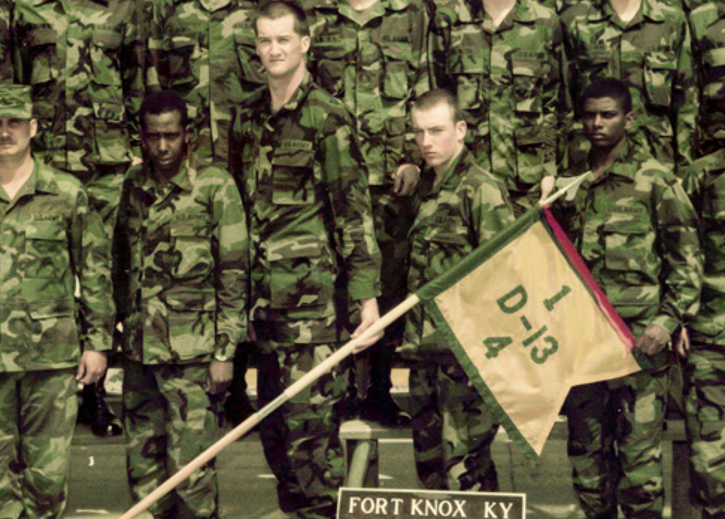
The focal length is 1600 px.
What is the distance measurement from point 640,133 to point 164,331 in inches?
96.7

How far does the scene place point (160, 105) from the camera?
6.56 meters

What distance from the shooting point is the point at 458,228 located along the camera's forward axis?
268 inches

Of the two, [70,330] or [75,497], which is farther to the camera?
[75,497]

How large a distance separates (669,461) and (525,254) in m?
4.13

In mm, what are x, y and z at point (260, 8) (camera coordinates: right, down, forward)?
(-454, -1119, 7055)

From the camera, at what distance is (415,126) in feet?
22.2

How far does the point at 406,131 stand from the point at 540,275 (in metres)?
1.17

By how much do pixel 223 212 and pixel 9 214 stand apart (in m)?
0.89

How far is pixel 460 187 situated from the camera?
6.81 metres

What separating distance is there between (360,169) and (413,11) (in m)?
1.13

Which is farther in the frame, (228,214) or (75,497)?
(75,497)

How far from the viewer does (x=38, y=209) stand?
259 inches

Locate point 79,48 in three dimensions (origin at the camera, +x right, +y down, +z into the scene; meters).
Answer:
(-1.34, -1.00, 7.48)

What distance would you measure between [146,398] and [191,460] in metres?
0.33

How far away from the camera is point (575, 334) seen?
21.8 ft

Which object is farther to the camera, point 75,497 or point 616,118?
point 75,497

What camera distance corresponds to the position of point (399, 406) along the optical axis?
817 cm

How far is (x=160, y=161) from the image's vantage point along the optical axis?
21.6 ft

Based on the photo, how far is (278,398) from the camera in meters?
6.59

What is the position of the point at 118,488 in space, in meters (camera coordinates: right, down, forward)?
(-1.33, 1.25, 8.74)
